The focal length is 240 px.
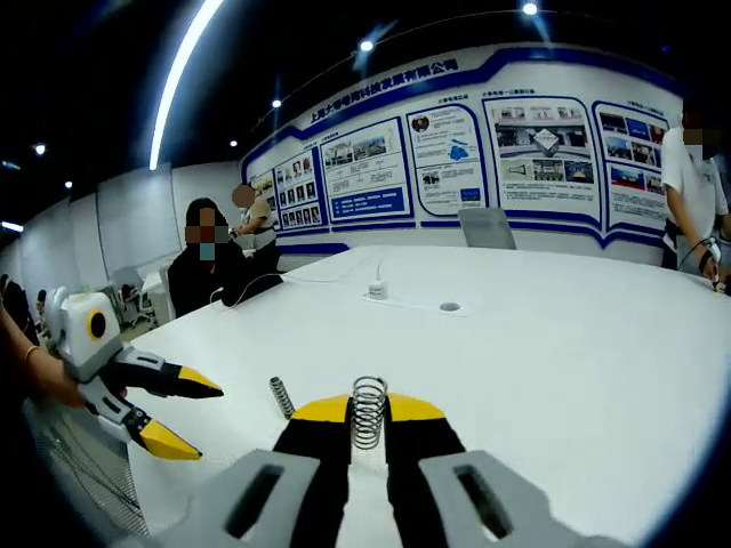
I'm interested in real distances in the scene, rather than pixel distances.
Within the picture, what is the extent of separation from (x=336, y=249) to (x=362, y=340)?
2877 millimetres

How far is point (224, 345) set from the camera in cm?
41.4

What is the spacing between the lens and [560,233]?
1499mm

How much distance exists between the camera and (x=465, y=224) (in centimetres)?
127.3

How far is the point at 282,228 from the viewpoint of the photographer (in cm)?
376.5

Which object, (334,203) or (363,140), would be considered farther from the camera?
(334,203)

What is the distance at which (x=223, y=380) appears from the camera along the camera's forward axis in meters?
0.305

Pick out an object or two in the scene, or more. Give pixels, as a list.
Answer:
- spring (366, 411)

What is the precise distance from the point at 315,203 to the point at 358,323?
9.688ft

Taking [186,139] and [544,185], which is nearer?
[544,185]

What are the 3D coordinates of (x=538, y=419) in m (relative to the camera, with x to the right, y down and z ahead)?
(0.177, 0.144, 0.174)

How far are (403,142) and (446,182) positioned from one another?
1.937ft

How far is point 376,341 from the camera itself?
385mm

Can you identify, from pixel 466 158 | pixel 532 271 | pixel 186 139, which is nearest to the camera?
pixel 532 271

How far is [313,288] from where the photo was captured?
69.7 centimetres

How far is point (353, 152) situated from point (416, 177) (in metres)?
0.840

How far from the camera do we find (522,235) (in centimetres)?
173.3

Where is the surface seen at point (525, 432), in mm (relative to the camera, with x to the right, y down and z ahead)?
(155, 149, 166)
